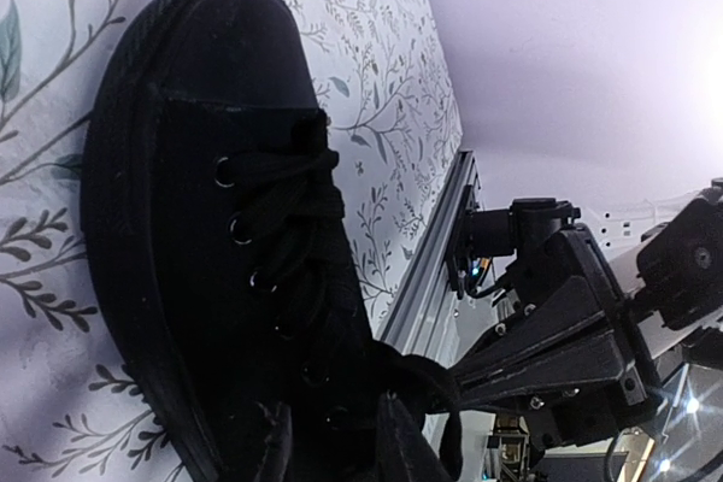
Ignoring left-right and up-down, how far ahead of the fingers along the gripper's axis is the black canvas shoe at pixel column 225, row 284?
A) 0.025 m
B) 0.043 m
A)

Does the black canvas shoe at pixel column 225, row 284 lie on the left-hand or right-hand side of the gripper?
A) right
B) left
B)

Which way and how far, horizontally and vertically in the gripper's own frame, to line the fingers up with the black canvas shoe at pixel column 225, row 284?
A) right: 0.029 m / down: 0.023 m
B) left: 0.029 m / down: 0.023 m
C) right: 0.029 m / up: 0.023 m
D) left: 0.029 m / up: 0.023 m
D)

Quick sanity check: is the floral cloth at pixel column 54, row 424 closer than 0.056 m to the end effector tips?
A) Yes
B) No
B)

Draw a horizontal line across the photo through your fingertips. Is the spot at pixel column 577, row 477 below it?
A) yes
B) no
A)

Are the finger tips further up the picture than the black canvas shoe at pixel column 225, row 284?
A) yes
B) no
B)

